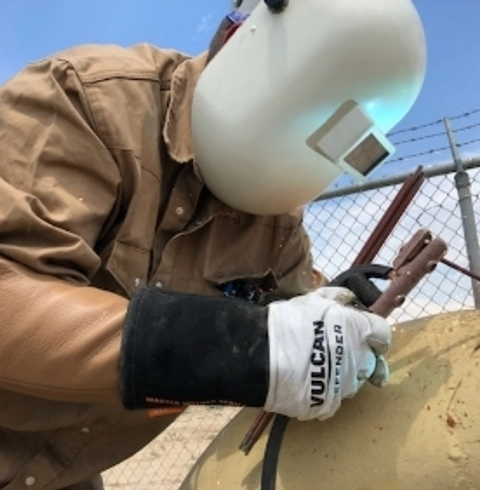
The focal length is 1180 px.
What is the true length of the brown metal rod @ (361, 258), not its size in pixels?
The physical length of the brown metal rod @ (361, 258) comes to roughly 346 millimeters.
Planning a pinch grasp on the black welding sleeve @ (193, 350): how wide is it?
For the black welding sleeve @ (193, 350), the width is 136 millimeters.
Distance of the white welding glove @ (322, 353) relative to the brown metal rod @ (361, 258)?
The vector from the brown metal rod @ (361, 258) to the white welding glove @ (322, 353) has a length of 173 millimeters.
At what distance from the camera does the white welding glove @ (322, 353) appear?
The white welding glove @ (322, 353) has a depth from the camera of 1094 millimeters.
Tell me how wide the white welding glove @ (322, 353) is.
The white welding glove @ (322, 353) is roughly 131 millimeters across.
Tell me which of the black welding sleeve @ (193, 350) and the jacket collar @ (182, 108) sits nearer to the lens.
Of the black welding sleeve @ (193, 350) and the jacket collar @ (182, 108), the shallower in depth is the black welding sleeve.
Can you estimate how far the jacket collar @ (182, 108) is from the black welding sleeve @ (193, 350)?
The real-world distance between the black welding sleeve @ (193, 350) and the jacket collar @ (182, 108) is approximately 373 millimeters.
